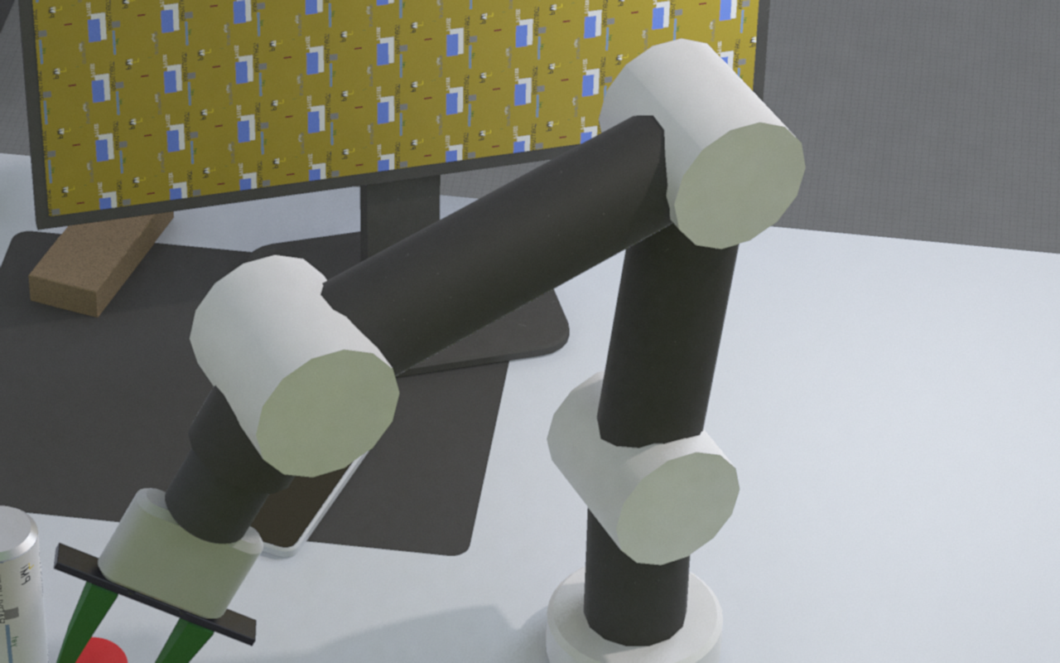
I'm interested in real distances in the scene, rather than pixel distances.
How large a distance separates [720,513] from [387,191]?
463mm

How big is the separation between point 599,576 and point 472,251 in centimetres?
34.2

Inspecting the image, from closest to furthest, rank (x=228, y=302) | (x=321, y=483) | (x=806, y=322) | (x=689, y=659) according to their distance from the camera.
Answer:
(x=228, y=302), (x=689, y=659), (x=321, y=483), (x=806, y=322)

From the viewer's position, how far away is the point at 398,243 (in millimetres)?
2173

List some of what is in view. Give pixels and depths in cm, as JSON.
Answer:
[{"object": "box", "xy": [93, 262], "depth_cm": 277.1}]

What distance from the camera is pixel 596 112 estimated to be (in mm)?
2709

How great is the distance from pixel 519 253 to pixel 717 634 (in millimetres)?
403

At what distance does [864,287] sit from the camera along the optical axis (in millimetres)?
2806

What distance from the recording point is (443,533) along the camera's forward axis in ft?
8.461

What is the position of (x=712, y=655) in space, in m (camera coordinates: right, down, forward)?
(0.121, 0.214, 2.455)

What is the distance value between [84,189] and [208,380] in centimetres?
17.4

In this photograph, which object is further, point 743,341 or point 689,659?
point 743,341

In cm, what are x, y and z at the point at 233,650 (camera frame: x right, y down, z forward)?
(-19.8, 21.3, 248.4)

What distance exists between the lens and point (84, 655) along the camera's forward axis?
2.291 meters

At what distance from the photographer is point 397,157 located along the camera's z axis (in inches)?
105.81

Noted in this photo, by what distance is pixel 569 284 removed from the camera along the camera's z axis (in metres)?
2.803

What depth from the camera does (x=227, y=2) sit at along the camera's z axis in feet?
8.425

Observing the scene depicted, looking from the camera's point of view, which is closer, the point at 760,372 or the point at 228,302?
the point at 228,302
